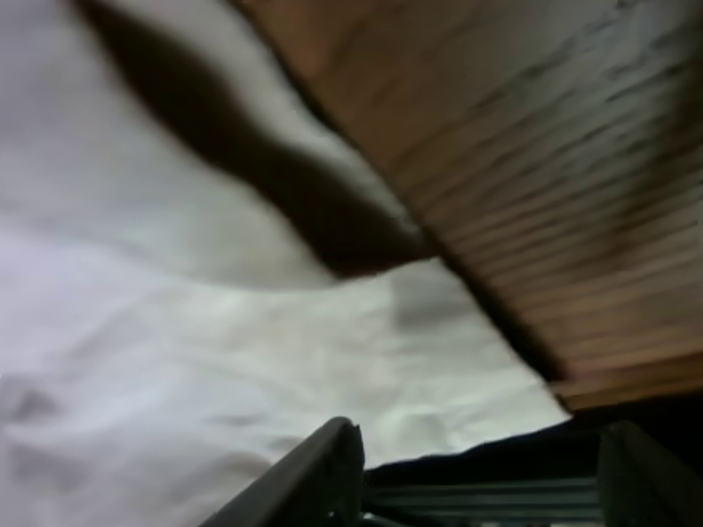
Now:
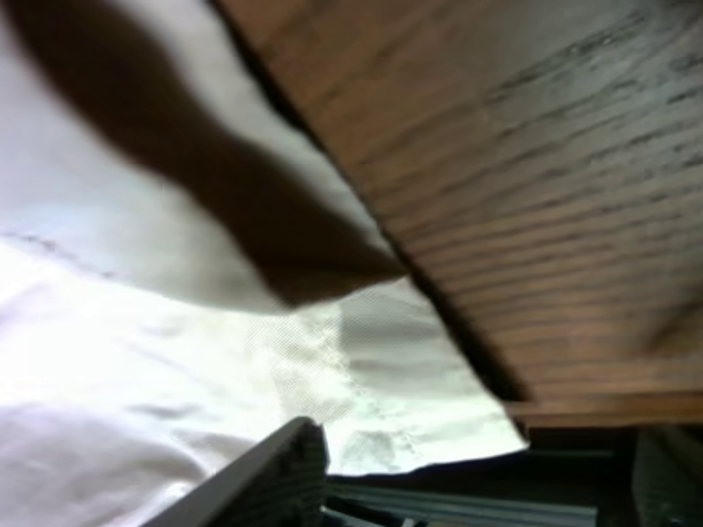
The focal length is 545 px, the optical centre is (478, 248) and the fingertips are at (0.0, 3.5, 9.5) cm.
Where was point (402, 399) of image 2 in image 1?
[447, 379]
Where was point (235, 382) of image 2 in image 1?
[298, 381]
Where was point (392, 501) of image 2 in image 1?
[434, 500]
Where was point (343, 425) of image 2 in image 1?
[396, 412]
